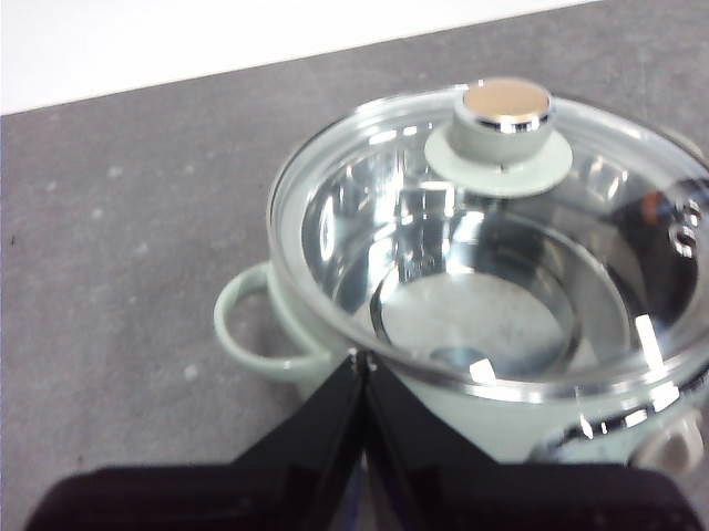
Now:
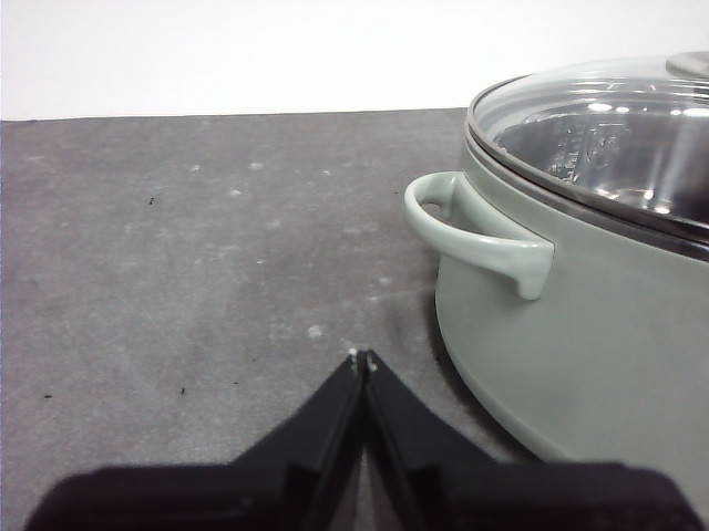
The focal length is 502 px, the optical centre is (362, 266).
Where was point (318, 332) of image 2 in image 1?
[194, 372]
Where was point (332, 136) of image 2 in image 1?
[192, 116]
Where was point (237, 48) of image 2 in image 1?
[67, 28]
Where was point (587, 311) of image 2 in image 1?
hidden
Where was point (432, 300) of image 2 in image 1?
hidden
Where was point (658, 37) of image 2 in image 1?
out of view
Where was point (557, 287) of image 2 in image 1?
hidden
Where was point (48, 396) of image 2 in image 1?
out of view
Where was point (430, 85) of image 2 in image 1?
[287, 35]
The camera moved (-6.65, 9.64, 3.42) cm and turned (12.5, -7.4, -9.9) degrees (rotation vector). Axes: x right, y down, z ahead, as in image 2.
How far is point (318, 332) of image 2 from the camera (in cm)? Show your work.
Same point in image 1: (194, 372)
Lens distortion: small
With the camera's turn undone = (194, 372) rotated by (-12.5, 7.4, 9.9) degrees = (229, 460)
Disparity in y = 460 - 332 = 128 px
Pixels from centre = 460 - 266 = 194 px
Depth = (focal length * move down - pixels from centre * move ahead) / disparity = (502 * 9.64 - 194 * 3.42) / 128 = (4839.28 - 663.48) / 128 = 4175.8 / 128 = 32.6 cm
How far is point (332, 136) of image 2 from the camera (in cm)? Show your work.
Same point in image 1: (192, 116)
Lens distortion: small
With the camera's turn undone = (192, 116) rotated by (-12.5, 7.4, 9.9) degrees = (284, 213)
Disparity in y = 213 - 136 = 77 px
Pixels from centre = 213 - 266 = -53 px
Depth = (focal length * move down - pixels from centre * move ahead) / disparity = (502 * 9.64 - (-53) * 3.42) / 77 = (4839.28 - (-181.26)) / 77 = 5020.54 / 77 = 65.2 cm
